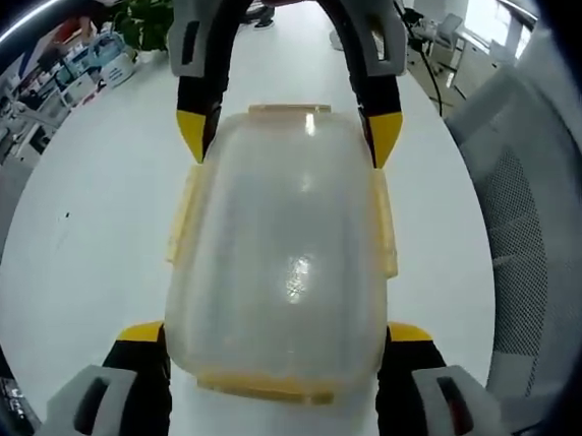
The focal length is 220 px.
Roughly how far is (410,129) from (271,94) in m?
0.20

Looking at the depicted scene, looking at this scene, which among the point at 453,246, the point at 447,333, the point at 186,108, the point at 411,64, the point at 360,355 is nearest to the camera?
the point at 360,355

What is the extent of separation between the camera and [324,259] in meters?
0.11

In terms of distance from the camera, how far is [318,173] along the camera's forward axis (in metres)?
0.13

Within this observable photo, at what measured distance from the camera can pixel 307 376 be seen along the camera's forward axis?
83mm

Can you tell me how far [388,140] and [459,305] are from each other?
0.535ft

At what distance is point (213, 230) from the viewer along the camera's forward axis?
4.75 inches

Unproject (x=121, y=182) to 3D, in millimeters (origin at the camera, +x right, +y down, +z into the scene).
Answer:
(-231, -51, 225)

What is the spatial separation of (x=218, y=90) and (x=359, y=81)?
0.258 ft

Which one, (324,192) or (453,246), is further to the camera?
(453,246)

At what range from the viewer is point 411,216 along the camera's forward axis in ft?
0.60

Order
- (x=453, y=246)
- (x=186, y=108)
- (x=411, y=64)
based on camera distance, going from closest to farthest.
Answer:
(x=186, y=108), (x=453, y=246), (x=411, y=64)

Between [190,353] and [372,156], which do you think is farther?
[372,156]

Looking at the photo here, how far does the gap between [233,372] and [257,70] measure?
16.50 inches

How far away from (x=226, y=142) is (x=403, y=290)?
0.18 metres

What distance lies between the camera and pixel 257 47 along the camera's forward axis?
38.9 centimetres

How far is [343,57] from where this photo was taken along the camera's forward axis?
1.129 feet

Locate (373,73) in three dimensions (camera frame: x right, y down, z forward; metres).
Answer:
(0.043, -0.074, 0.087)

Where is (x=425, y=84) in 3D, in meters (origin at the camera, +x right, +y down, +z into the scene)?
(1.520, -1.499, 1.712)

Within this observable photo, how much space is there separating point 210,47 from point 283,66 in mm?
308

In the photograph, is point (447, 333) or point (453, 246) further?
point (453, 246)

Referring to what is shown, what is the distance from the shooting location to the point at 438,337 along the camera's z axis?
13.3 cm

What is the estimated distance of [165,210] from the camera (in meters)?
0.20
